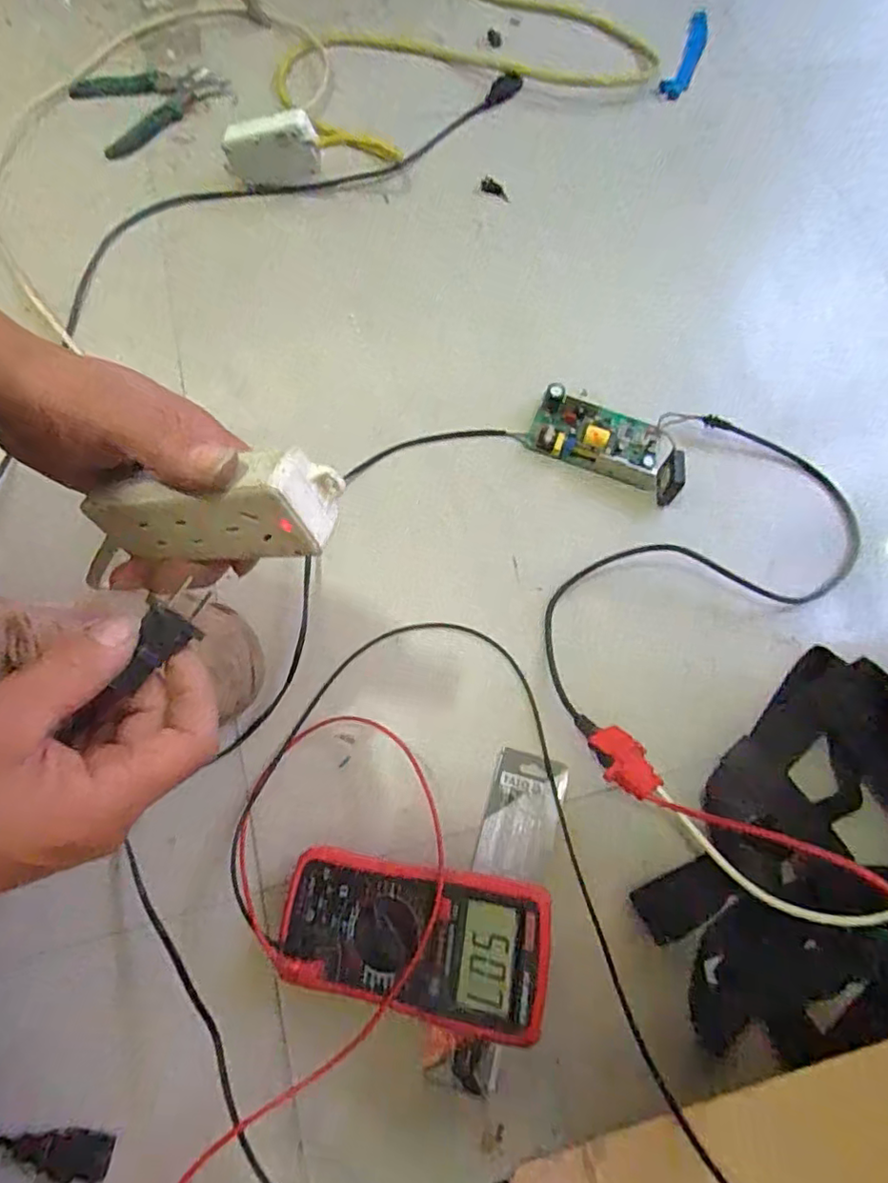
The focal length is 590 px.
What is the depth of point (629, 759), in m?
0.44
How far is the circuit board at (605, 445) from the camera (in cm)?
58.2
